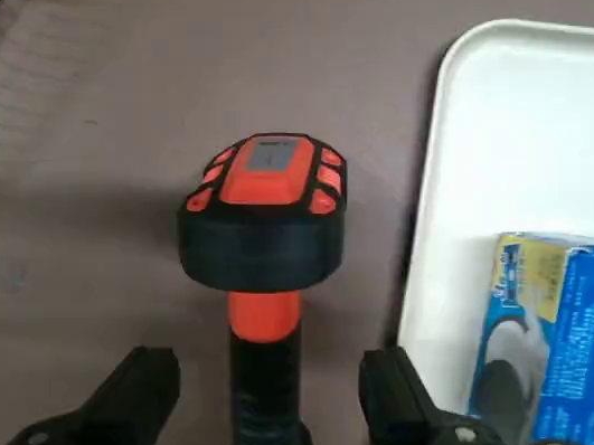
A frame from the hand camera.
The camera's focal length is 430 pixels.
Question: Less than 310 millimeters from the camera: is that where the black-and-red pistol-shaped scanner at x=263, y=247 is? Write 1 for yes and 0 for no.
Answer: 1

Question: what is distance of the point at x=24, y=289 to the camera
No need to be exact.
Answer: 262 millimeters

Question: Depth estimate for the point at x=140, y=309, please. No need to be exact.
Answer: 257 millimeters

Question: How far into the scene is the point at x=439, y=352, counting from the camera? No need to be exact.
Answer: 247 millimeters

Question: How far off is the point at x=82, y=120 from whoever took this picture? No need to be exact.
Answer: 252 millimeters

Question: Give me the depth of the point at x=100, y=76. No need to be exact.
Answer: 249 millimeters

